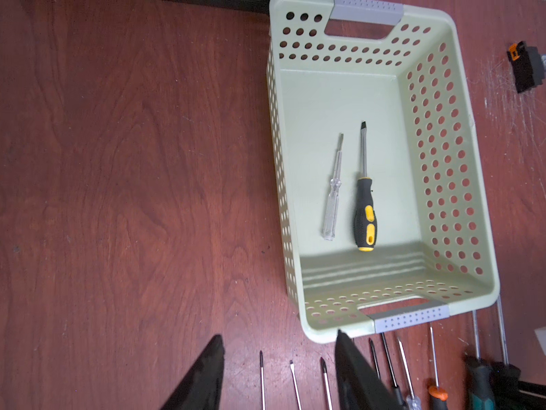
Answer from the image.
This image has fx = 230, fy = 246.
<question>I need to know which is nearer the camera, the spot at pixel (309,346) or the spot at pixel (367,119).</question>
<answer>The spot at pixel (309,346)</answer>
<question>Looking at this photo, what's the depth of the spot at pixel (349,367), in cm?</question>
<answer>7.6cm</answer>
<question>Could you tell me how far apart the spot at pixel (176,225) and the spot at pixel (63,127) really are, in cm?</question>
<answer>15.3cm</answer>
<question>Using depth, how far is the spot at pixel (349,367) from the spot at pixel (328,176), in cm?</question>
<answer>23.6cm</answer>
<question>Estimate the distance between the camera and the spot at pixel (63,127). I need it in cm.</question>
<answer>25.6cm</answer>
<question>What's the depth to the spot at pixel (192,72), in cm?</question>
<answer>28.4cm</answer>
